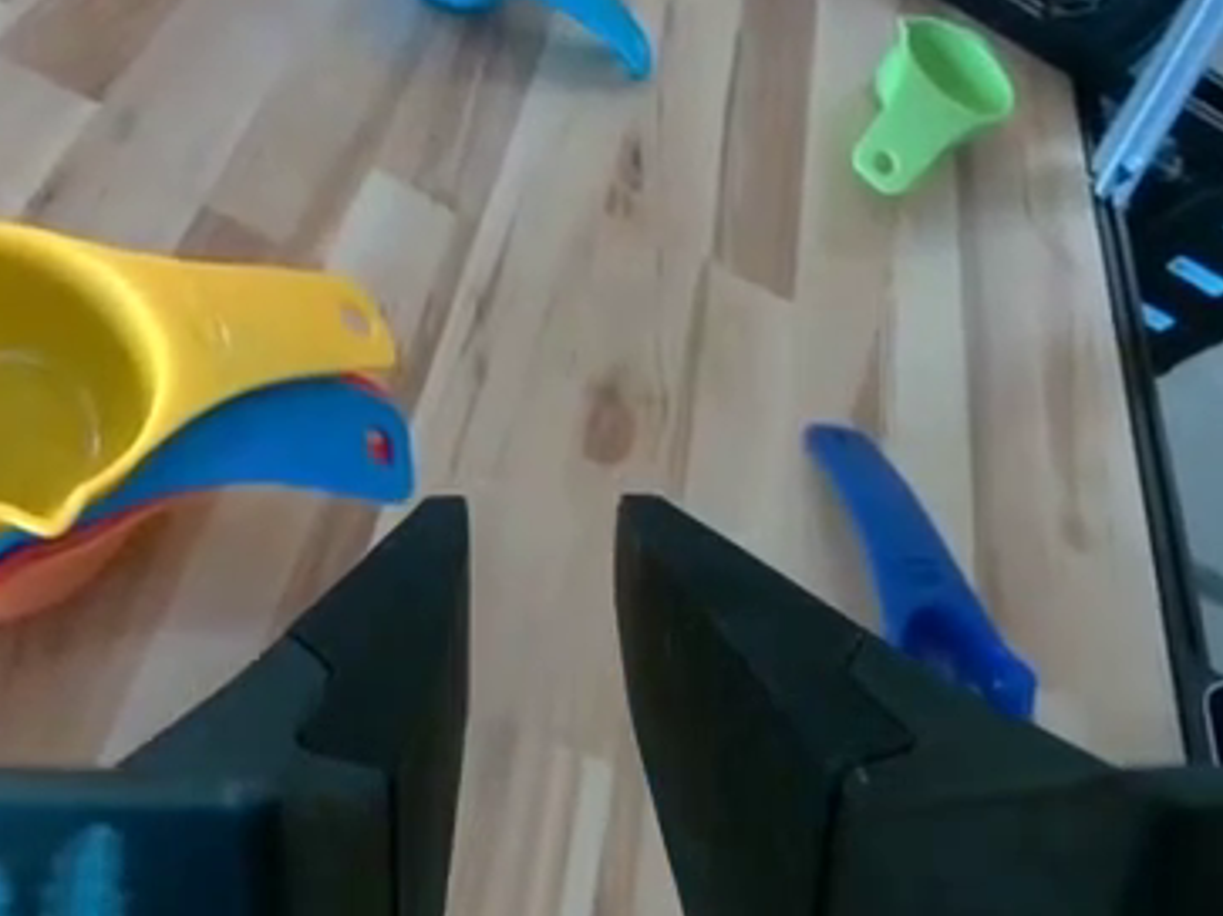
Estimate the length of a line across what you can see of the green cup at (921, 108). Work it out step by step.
Actual size ≈ 5.1 cm
Endpoints: (877, 88), (975, 133)
Apparent size = √((975 − 877)² + (133 − 88)²) = 108 px
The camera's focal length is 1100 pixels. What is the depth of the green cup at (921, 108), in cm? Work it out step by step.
Distance from the camera = focal length × actual size / apparent size = 1100 × 5.1 / 108 = 51.9 cm
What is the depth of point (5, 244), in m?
0.245
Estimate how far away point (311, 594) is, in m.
0.299
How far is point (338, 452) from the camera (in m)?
0.264
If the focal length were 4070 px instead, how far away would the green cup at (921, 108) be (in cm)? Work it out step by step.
Distance from the camera = focal length × actual size / apparent size = 4070 × 5.1 / 108 = 192.2 cm
